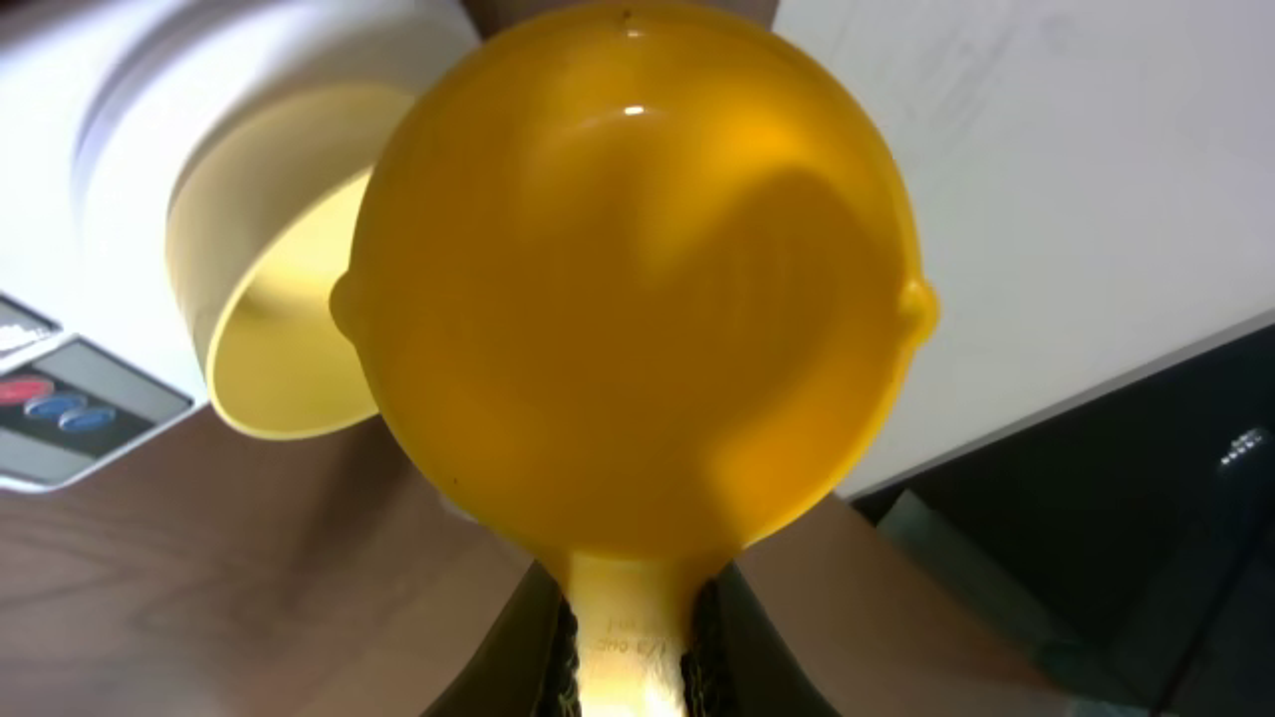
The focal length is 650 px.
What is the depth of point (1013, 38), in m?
0.357
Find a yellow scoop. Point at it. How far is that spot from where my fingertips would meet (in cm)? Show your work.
Where the fingertips would meet: at (635, 588), depth ≈ 9.5 cm
Yellow scoop: at (634, 309), depth ≈ 10.0 cm
Ahead = object depth - fingertip depth = 10.0 - 9.5 = 0.5 cm
Right of the fingertips ≈ 0.0 cm
Down from the fingertips ≈ -4.1 cm
Distance = √(ahead² + right² + down²) = √(0.5² + 0.0² + (-4.1)²) = 4.1 cm
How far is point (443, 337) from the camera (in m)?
0.087
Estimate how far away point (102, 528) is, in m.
0.306
